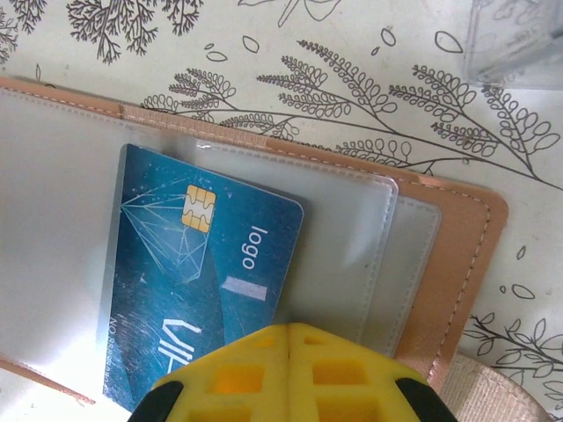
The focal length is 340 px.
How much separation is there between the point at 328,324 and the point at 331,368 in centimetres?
2.5

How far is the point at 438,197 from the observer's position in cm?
8.2

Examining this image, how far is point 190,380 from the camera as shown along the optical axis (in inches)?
2.52

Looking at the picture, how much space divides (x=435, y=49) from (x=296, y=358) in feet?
0.245

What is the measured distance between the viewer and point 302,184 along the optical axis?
9.0 centimetres

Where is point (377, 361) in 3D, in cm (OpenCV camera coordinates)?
(1.9, 3.0, 6.9)

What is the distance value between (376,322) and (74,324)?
106 millimetres

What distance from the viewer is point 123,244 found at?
10.7 cm

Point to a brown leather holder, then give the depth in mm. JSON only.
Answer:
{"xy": [457, 255], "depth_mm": 83}

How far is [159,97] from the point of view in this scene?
0.329 ft

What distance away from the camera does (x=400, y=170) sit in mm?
84

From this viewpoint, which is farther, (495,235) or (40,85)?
(40,85)

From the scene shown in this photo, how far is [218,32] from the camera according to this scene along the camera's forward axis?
9.2 centimetres

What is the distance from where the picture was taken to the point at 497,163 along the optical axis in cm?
7.8

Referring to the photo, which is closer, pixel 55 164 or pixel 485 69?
pixel 485 69

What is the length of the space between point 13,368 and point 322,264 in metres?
0.140

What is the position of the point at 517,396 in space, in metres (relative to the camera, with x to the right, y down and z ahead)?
(0.058, 0.046, 0.085)
